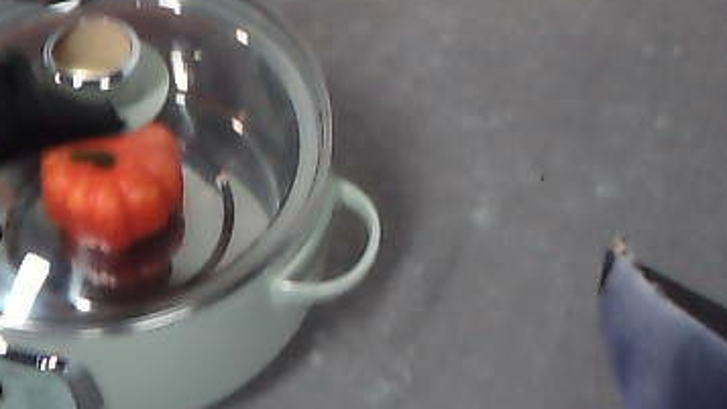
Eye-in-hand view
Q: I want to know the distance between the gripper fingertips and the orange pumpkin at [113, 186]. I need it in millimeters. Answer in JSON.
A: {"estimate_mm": 368}
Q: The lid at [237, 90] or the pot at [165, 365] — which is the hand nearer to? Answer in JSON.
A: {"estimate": "pot"}
